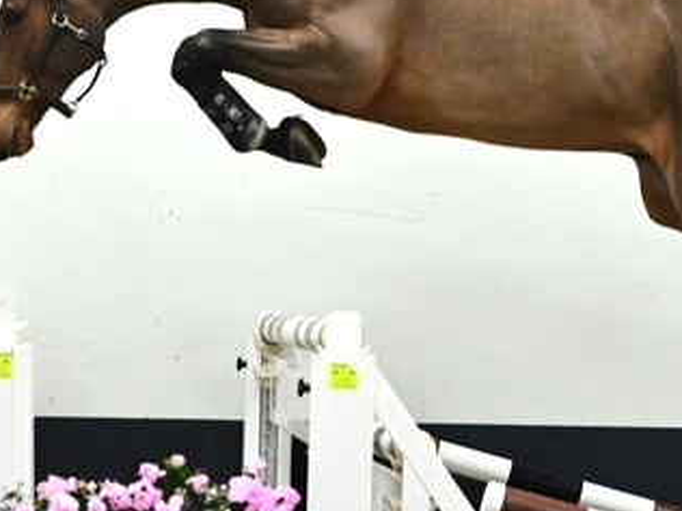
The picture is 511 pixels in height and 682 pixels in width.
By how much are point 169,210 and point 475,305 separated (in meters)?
0.74

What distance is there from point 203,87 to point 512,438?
1123 millimetres

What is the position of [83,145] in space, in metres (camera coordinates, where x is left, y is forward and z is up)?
(0.59, 4.72, 0.25)

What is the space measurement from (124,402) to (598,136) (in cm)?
125

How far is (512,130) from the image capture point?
4.71 meters

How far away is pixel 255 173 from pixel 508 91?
61 cm

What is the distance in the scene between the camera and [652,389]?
480 centimetres

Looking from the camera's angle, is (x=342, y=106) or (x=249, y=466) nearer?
(x=249, y=466)

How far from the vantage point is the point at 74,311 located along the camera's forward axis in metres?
4.73

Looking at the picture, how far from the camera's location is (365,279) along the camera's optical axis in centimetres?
477

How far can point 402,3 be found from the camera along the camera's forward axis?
4.58 meters

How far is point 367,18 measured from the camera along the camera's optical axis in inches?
179

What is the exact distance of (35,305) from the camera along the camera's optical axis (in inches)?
186

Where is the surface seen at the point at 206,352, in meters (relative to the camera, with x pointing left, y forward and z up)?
(0.31, 4.76, -0.22)

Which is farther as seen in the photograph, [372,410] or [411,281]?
[411,281]

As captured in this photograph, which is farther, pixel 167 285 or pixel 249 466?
pixel 167 285

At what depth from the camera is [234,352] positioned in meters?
4.76

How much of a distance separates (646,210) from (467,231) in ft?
1.39

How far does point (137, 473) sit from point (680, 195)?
4.62 ft

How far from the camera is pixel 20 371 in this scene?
3.77m

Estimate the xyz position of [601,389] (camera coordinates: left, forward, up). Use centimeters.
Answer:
(-60, 479, -31)
